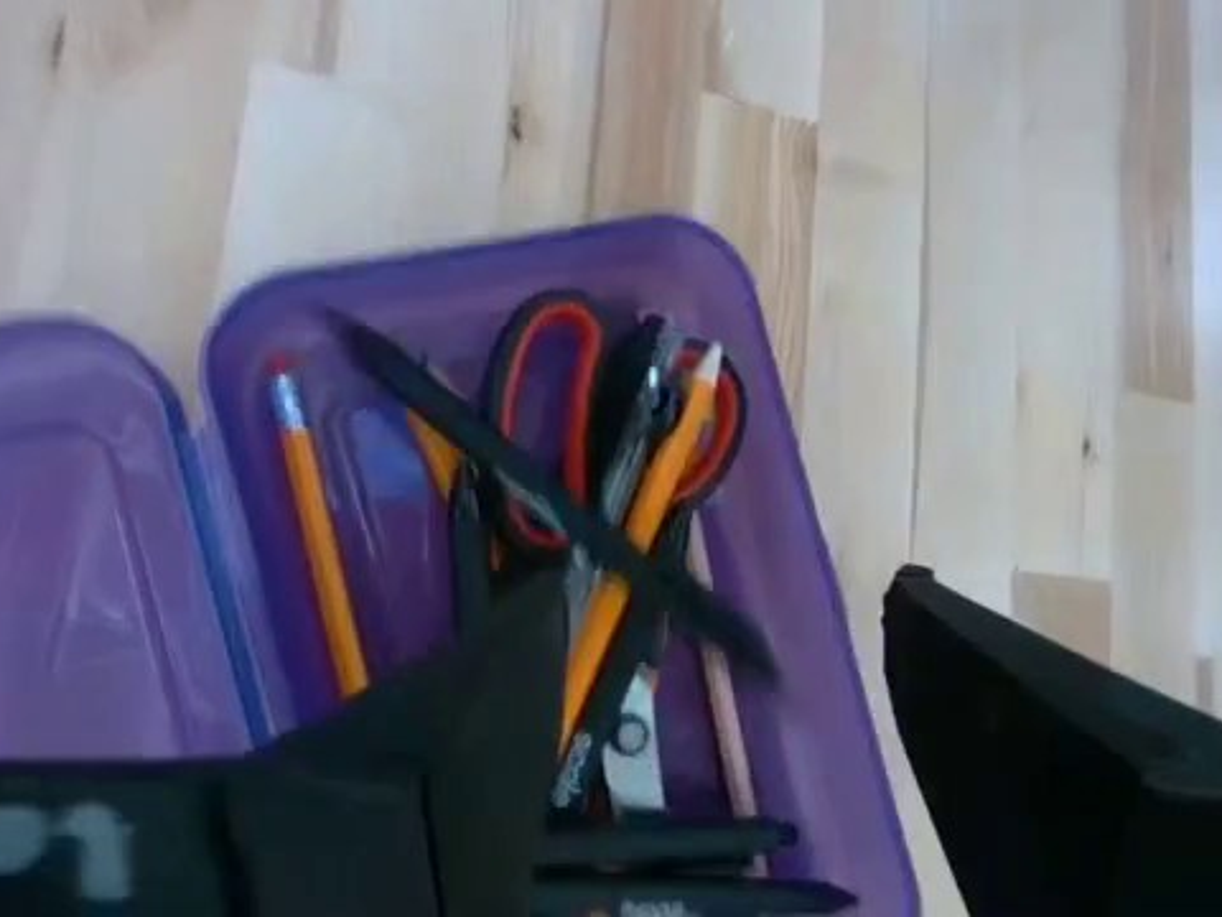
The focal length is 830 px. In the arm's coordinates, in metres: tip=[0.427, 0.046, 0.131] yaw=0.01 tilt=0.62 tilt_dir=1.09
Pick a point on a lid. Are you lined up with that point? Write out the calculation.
Lid: pixel (26, 607)
Going straight down, the gripper lands at: (542, 618)
Offset right in the picture ≈ -0.124 m
Offset up in the picture ≈ 0.002 m
Picture right, in the arm's axes = (cos(yaw), sin(yaw)) = (cos(0.01), sin(0.01)) = (1.000, 0.010)
Picture up, in the arm's axes = (-sin(yaw), cos(yaw)) = (-0.010, 1.000)
Move = offset right × picture right + offset up × picture up = -0.124 × (1.000, 0.010) + 0.002 × (-0.010, 1.000) = (-0.124, 0.001) m
Goal = tip + move = (0.427, 0.046) + (-0.124, 0.001) = (0.303, 0.047) m
Length of the move = √((-0.124)² + 0.001²) = 0.124 m
Lined up (within 0.02 m)? 0.124 ≥ 0.02, so no
